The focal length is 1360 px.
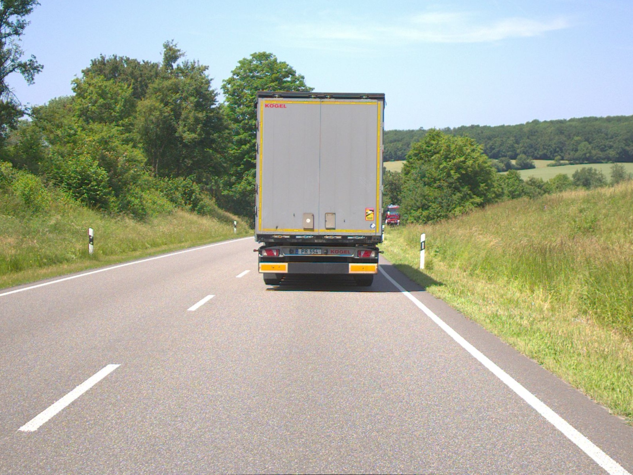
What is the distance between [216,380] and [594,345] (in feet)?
18.1

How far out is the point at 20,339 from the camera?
16247 mm

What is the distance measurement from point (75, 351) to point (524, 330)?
5732 mm

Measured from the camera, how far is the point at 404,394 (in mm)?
11567

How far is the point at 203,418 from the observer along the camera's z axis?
33.5 ft

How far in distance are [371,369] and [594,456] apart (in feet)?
16.3

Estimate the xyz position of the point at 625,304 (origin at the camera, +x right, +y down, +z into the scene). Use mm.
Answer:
(4237, 918, 18572)

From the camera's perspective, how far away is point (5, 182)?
5260 centimetres

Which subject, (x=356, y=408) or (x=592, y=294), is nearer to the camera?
(x=356, y=408)

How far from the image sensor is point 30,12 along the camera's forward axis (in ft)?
233

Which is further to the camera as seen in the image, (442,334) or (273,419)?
(442,334)

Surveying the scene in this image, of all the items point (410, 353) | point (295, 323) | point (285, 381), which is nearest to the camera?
point (285, 381)

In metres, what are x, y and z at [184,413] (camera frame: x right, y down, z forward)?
(-1.01, 1.34, 10.40)

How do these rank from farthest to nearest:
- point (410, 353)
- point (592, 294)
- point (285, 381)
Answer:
1. point (592, 294)
2. point (410, 353)
3. point (285, 381)

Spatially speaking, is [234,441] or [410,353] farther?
[410,353]

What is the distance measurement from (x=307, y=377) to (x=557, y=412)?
2.99 metres

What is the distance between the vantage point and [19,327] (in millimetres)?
17868

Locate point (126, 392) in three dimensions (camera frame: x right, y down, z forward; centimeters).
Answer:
(-160, 130, 1146)

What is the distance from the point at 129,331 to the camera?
17.3 m

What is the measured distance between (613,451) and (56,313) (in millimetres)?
12636

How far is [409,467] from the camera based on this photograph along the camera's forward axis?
325 inches

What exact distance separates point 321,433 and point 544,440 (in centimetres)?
155

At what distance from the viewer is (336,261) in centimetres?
2839
